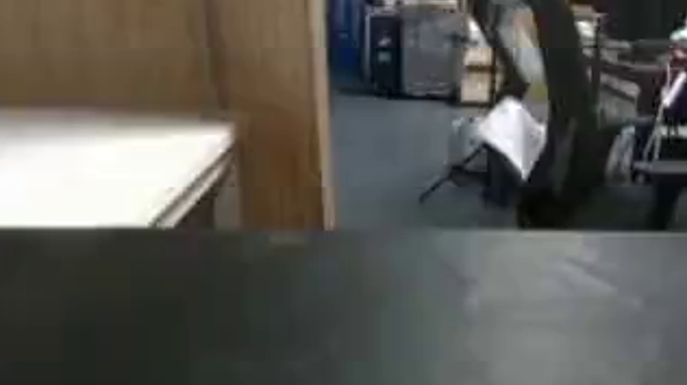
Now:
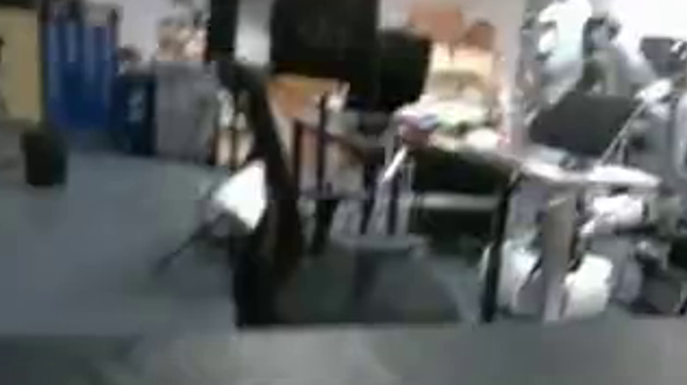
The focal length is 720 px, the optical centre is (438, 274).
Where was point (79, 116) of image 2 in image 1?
[335, 60]
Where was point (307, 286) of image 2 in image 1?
[602, 210]
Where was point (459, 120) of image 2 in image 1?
out of view
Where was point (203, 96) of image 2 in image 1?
[450, 35]
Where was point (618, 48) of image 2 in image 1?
out of view
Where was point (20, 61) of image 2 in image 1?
hidden
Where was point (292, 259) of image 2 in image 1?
[585, 185]
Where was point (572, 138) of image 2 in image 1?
out of view
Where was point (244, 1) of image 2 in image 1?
out of view
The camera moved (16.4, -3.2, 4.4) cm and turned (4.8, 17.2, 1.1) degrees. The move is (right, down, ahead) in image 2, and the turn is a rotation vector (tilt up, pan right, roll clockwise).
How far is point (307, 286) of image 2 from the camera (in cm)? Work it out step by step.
In image 1: (602, 210)
Lens distortion: small
With the camera's turn undone = (602, 210) rotated by (-4.8, -17.2, -1.1) degrees = (382, 271)
Disparity in x = 382 - 307 = 75 px
Pixels from centre = 382 - 438 = -56 px
Depth = (focal length * move right - pixels from centre * move ahead) / disparity = (720 * 16.4 - (-56) * 4.4) / 75 = (11808 - (-246.4)) / 75 = 12054.4 / 75 = 160.7 cm
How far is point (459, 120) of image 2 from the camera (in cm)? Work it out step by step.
In image 1: out of view, so can't triangulate
Depth: about 231.5 cm
